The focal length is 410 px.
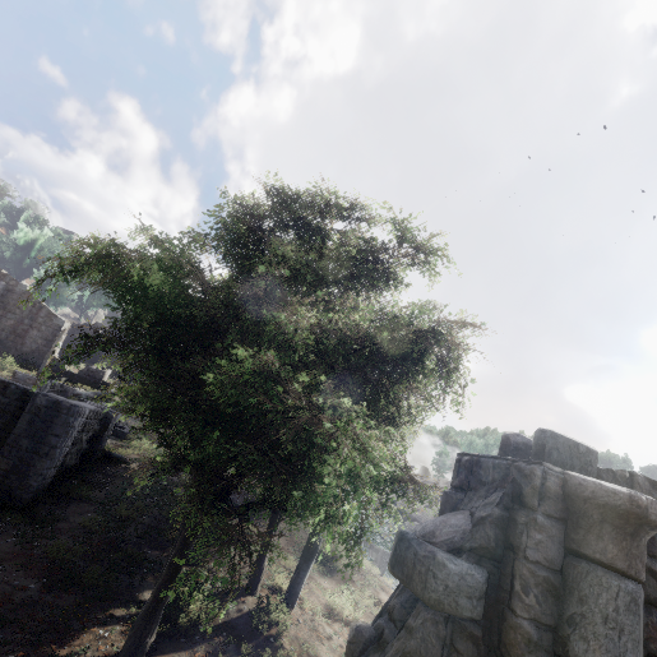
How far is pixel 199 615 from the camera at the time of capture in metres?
9.97

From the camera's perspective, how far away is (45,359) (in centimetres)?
2888

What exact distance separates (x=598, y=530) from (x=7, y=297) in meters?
38.9

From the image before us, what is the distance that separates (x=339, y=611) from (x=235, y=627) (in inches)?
151

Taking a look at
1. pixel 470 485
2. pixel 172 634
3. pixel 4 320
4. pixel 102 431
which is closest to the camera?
pixel 470 485

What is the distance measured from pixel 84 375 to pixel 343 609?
88.8ft

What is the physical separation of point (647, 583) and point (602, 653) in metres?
0.86

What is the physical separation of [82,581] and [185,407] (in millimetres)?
7682

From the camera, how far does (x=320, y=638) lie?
10729mm

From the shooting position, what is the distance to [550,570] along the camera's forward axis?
3.08 metres

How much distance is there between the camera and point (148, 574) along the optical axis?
10.9 meters

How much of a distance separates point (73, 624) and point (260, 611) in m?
4.20

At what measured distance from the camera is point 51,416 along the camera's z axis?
12919mm

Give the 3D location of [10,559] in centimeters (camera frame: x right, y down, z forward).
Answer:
(-742, 541, 989)

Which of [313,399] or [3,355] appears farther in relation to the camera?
[3,355]

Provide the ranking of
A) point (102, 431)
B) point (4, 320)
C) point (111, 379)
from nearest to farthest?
point (102, 431), point (4, 320), point (111, 379)

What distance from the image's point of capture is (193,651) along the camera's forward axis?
29.4ft

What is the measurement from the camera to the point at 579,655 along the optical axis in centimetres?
281

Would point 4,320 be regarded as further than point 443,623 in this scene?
Yes

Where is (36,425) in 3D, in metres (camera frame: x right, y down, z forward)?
(-8.88, 2.96, 12.77)

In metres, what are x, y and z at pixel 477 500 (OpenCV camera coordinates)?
(1.38, 1.58, 3.73)

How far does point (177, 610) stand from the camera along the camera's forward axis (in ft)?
31.7

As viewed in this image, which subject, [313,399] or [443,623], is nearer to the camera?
[443,623]
